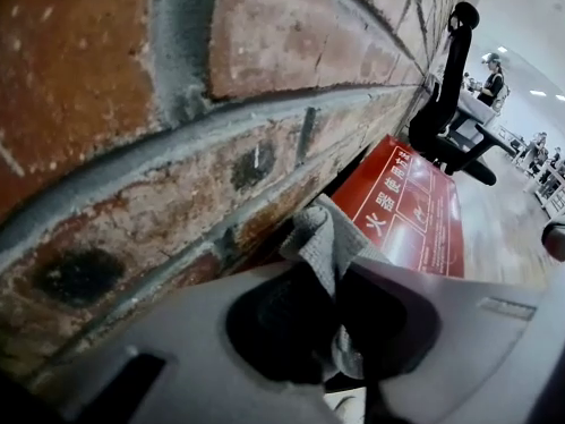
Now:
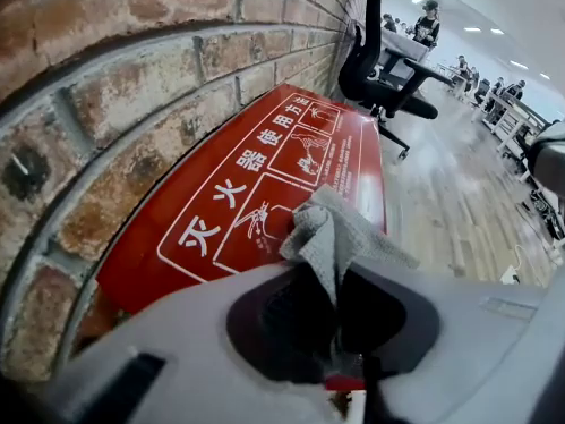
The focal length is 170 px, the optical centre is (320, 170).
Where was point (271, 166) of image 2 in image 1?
[398, 209]
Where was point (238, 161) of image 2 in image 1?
[377, 200]
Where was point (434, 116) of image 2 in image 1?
[492, 182]
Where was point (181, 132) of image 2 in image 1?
[333, 162]
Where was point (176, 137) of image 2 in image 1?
[330, 166]
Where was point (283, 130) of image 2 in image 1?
[400, 181]
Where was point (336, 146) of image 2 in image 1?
[434, 204]
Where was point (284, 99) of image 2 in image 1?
[393, 151]
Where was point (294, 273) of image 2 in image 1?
on the gripper
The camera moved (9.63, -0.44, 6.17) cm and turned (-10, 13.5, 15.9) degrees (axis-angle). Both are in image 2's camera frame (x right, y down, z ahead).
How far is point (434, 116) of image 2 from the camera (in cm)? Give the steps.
Same point in image 1: (492, 182)
Lens distortion: too large to triangulate
Depth ≈ 82.5 cm
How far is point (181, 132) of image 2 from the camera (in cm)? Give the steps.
Same point in image 1: (333, 162)
Lens distortion: too large to triangulate
Depth ≈ 13.8 cm
